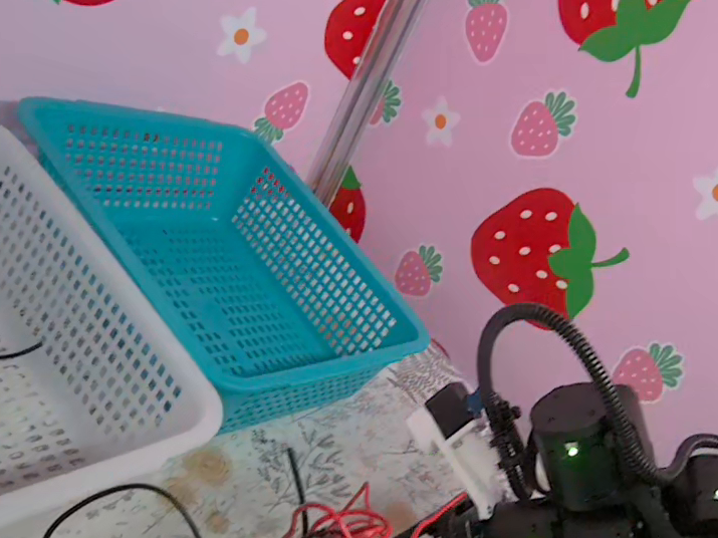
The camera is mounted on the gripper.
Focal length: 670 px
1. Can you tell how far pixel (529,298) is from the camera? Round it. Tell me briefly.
About 85 centimetres.
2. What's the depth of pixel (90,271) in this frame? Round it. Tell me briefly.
58 centimetres.
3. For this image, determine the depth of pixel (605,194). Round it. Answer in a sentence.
The depth is 77 centimetres.
